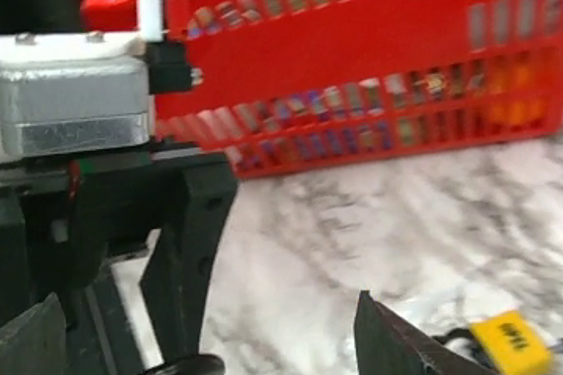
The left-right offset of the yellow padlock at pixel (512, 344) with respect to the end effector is 185 millimeters to the right.
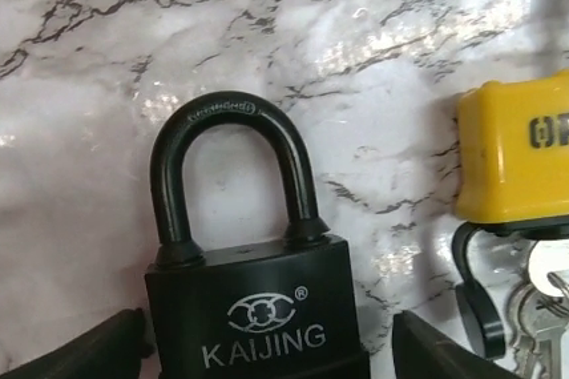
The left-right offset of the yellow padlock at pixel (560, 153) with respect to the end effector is 72 millimeters to the right.
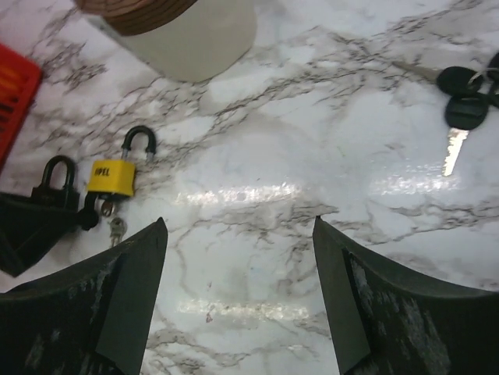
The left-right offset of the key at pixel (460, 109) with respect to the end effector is 161 millimeters to the right.
